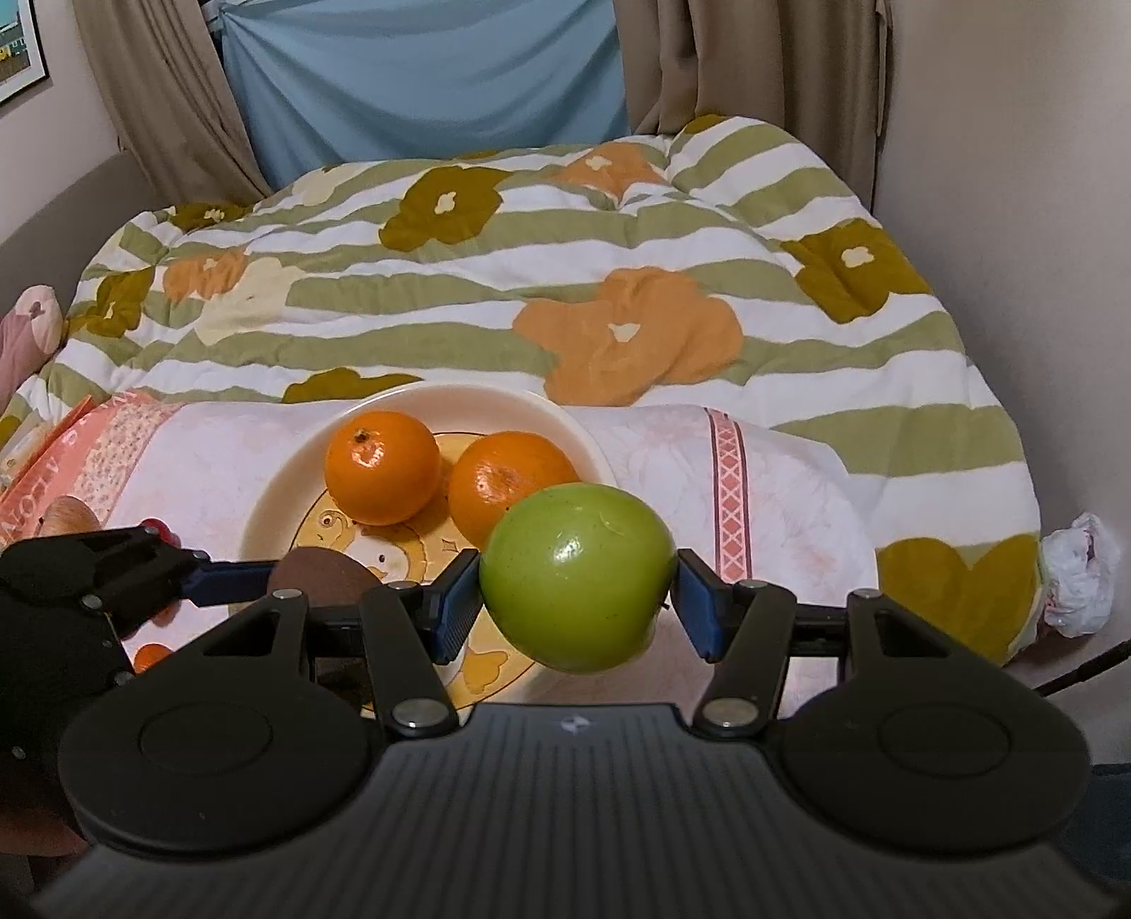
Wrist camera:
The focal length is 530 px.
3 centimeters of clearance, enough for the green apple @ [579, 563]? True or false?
False
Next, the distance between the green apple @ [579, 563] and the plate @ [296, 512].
22.2 centimeters
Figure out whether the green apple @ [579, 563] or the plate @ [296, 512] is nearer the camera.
The green apple
